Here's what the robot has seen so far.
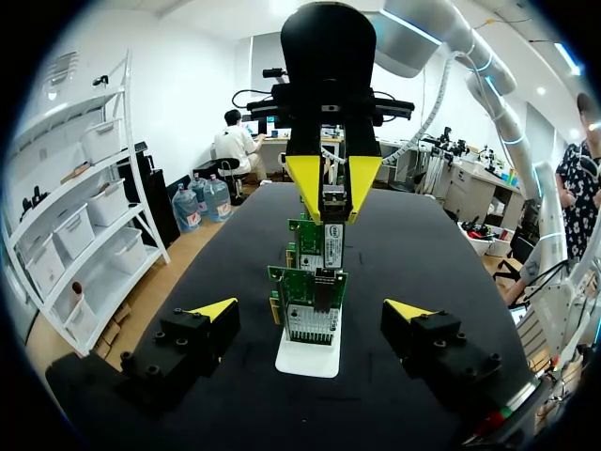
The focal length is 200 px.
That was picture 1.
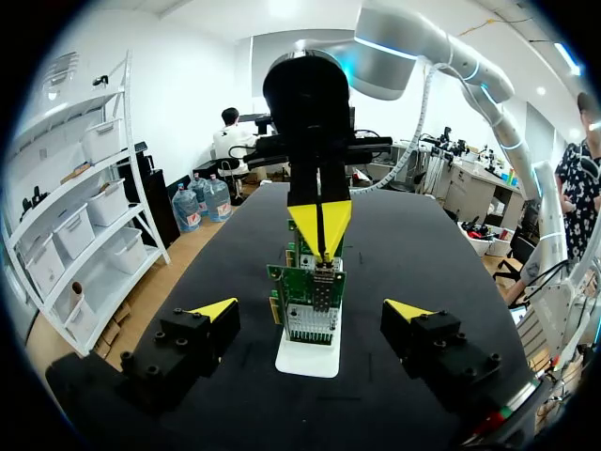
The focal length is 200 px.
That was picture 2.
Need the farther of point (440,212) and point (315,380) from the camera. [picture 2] point (440,212)
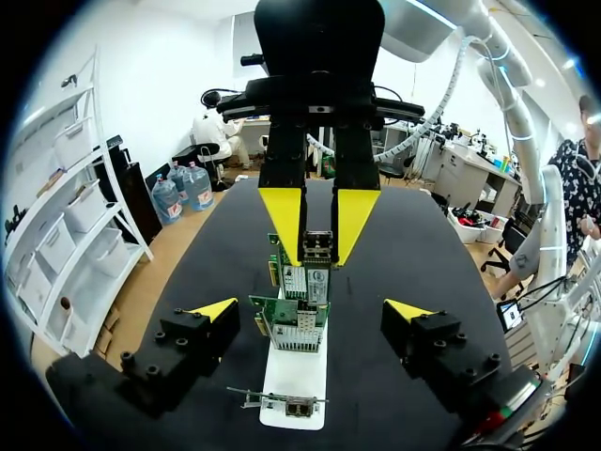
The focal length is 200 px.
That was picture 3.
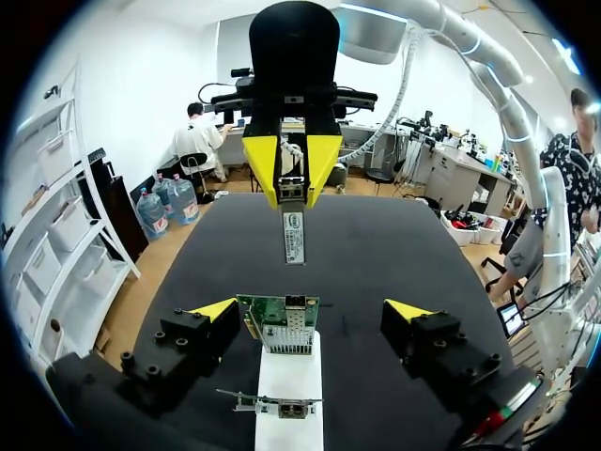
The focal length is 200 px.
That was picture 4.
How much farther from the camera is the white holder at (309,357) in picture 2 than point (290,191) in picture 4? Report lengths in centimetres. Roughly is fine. 9 cm
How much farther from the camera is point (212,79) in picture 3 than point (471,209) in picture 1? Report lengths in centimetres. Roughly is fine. 65 cm
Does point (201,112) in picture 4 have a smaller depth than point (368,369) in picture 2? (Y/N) N
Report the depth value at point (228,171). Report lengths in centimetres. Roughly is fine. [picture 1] 200 cm
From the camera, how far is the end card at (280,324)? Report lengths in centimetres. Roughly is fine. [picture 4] 17 cm
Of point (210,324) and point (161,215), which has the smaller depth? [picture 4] point (210,324)
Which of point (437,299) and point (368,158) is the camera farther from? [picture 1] point (437,299)
